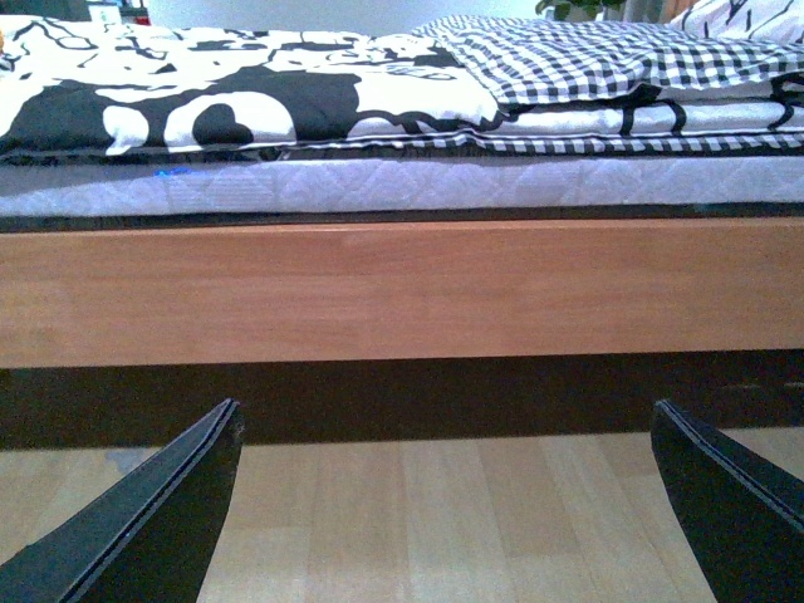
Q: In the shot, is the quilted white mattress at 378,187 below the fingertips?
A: No.
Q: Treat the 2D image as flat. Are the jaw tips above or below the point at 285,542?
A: The jaw tips appear above the point at 285,542 in the 2D image.
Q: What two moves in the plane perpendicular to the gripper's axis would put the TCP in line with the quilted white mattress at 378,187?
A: Move the gripper 3.3 cm left and 8.2 cm down.
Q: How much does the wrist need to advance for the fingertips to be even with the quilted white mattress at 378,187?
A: Roughly 43.1 cm ahead of the tips.
